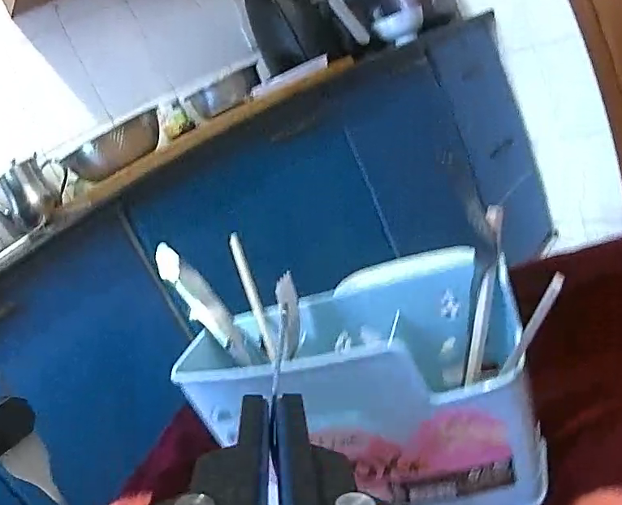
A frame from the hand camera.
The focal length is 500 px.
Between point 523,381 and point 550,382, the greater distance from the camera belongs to point 550,382.
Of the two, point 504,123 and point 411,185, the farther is point 504,123.
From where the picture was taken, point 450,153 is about 121.6 cm away.
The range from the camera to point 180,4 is 130.4 cm.
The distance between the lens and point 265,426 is 10.9 cm.
